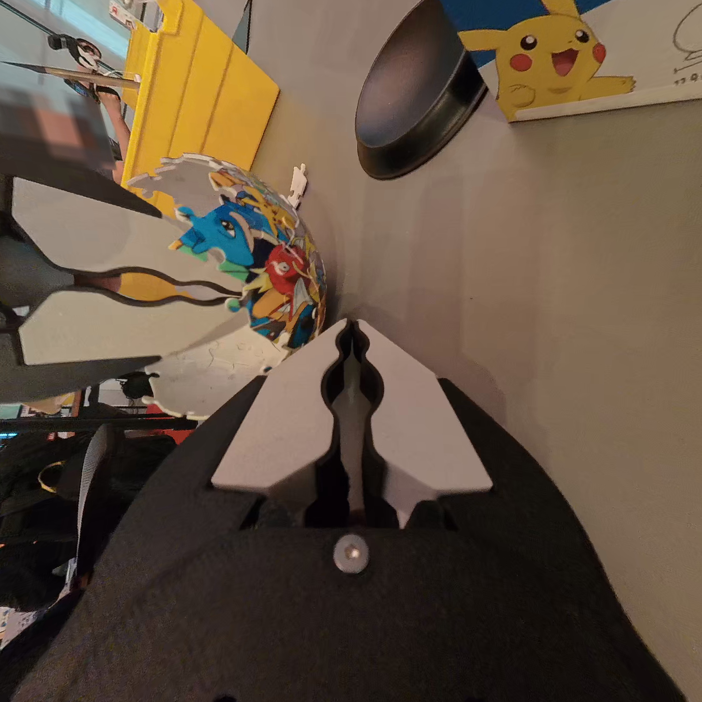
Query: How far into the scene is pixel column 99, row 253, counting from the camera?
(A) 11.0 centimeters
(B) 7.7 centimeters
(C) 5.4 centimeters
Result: (A) 11.0 centimeters
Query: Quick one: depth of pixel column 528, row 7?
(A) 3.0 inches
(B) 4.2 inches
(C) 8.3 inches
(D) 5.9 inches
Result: (A) 3.0 inches
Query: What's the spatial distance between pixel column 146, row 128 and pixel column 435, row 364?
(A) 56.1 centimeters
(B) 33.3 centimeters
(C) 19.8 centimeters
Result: (B) 33.3 centimeters
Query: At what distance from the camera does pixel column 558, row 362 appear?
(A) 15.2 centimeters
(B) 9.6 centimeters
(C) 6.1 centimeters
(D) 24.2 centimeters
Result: (B) 9.6 centimeters
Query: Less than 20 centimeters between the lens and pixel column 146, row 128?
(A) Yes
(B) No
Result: (B) No
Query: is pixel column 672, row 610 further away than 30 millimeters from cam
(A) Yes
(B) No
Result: (A) Yes
